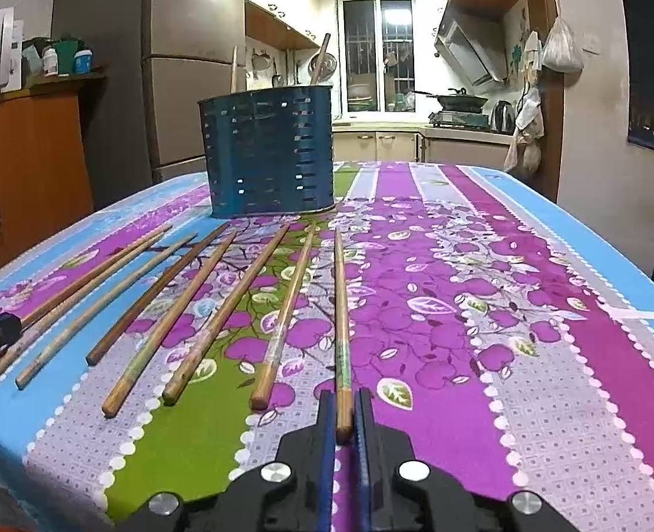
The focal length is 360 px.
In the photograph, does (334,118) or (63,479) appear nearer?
(63,479)

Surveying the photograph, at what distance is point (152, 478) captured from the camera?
102 millimetres

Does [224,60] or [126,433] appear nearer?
[126,433]

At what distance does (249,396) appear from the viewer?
143 mm

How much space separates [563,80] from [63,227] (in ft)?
6.24

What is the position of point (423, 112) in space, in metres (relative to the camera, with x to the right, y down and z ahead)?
(0.952, -1.598, 3.384)

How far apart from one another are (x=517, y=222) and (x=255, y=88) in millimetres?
2928

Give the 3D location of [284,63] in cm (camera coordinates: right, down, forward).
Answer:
(-44.4, -206.9, 326.0)

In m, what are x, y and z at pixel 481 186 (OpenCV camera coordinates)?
(0.245, -0.134, 0.538)

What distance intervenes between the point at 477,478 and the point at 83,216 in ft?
4.01

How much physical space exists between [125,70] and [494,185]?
1084 mm

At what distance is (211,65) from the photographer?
1112mm

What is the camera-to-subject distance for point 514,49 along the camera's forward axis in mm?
1687

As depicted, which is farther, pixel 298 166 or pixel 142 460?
pixel 298 166

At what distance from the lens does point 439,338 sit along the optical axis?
0.17 meters

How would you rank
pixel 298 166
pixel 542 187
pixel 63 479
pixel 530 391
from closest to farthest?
1. pixel 63 479
2. pixel 530 391
3. pixel 298 166
4. pixel 542 187

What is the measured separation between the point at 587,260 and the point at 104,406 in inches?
14.09

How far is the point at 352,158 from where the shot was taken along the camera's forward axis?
10.555 feet

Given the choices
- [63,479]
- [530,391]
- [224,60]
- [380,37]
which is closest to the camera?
[63,479]

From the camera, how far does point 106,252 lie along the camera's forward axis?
1.143 ft

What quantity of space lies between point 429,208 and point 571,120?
1337mm

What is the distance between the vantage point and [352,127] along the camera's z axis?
3144 millimetres

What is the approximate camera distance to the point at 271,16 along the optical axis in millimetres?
2059
